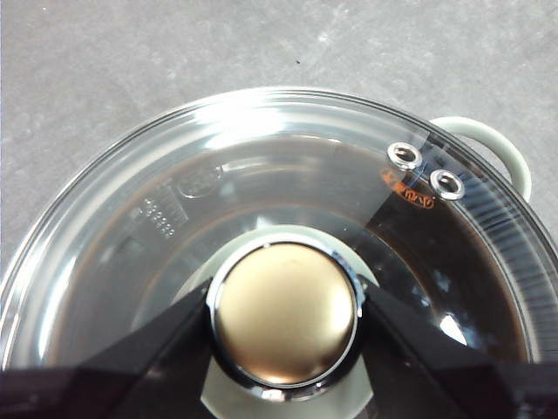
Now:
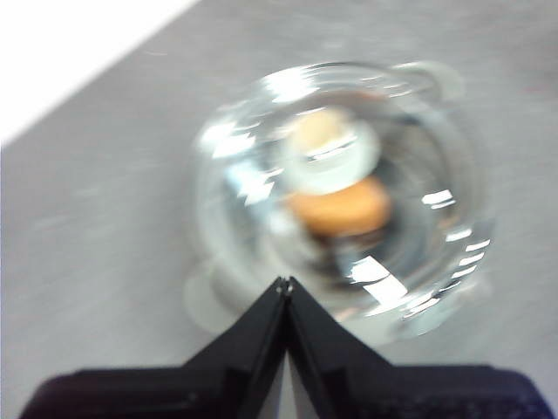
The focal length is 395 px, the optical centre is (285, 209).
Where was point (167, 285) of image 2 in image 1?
hidden
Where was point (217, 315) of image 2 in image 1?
out of view
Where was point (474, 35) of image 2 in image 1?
[516, 68]
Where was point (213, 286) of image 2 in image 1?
hidden
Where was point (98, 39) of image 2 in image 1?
out of view
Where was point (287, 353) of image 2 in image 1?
on the gripper
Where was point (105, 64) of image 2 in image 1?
out of view
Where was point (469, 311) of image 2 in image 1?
out of view
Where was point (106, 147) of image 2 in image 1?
out of view
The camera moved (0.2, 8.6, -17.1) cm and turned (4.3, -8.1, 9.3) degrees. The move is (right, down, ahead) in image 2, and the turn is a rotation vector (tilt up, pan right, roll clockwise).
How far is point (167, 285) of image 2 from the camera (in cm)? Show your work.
Match in image 1: hidden, so can't triangulate
Depth by eye ≈ 47.3 cm
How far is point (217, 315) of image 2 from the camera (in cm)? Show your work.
Match in image 1: out of view, so can't triangulate
Depth by eye ≈ 44.2 cm
